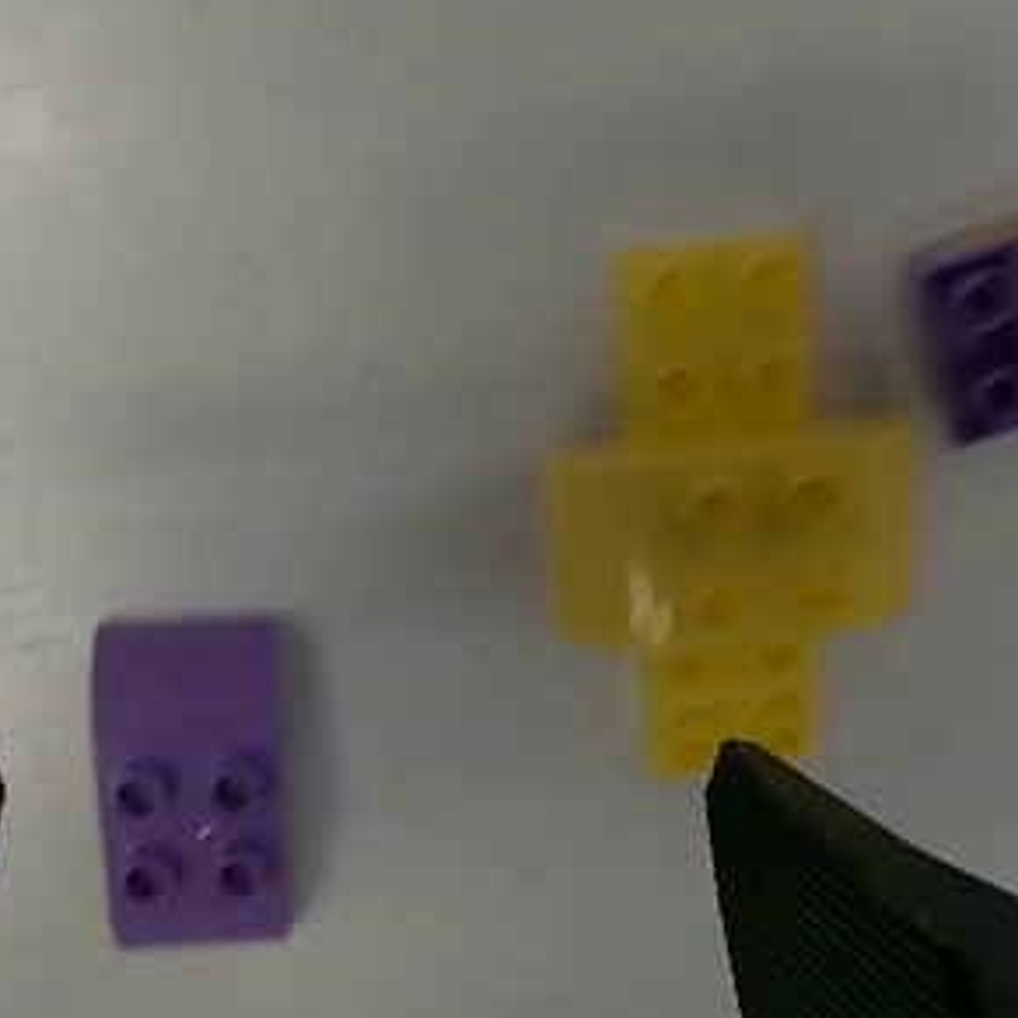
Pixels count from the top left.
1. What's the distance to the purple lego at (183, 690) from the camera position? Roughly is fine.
The purple lego at (183, 690) sits about 23 centimeters away.
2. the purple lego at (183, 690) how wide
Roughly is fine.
Roughly 3 centimeters.
